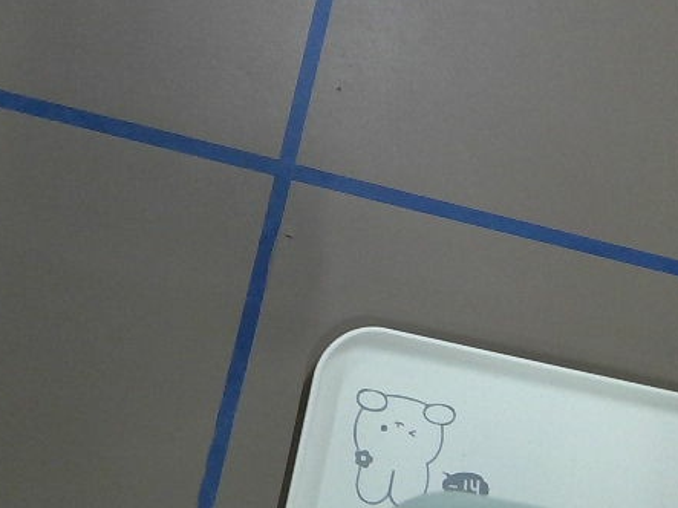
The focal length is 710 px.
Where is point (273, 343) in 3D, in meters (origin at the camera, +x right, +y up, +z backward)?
(-0.038, -0.052, -0.404)

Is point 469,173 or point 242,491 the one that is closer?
point 242,491

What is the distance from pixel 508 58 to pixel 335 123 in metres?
0.122

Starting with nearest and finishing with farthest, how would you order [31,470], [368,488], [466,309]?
[31,470] < [368,488] < [466,309]

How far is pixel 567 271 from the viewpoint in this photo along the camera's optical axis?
44.9 cm

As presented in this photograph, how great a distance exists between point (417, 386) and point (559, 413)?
0.091 m

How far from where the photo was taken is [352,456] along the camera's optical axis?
0.402 metres

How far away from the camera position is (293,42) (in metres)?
0.427

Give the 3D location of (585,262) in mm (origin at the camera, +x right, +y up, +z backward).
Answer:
(154, -5, -453)

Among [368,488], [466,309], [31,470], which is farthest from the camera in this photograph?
[466,309]

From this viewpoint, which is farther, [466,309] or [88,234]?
[466,309]

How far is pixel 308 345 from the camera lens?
0.408 m

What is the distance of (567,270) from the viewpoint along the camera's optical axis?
1.474 ft

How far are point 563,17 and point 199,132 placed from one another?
0.813ft

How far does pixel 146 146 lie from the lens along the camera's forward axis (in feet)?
1.315

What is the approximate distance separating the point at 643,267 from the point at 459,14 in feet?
0.649

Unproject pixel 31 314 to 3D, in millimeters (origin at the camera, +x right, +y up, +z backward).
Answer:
(-168, -33, -377)

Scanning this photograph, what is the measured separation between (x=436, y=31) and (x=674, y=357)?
254 mm

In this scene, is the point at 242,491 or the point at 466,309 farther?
the point at 466,309

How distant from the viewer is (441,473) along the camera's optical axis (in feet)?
1.355

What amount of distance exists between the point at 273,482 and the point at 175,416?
2.63 inches

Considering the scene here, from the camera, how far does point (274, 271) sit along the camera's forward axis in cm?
40.9

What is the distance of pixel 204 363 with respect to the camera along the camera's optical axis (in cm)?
39.4
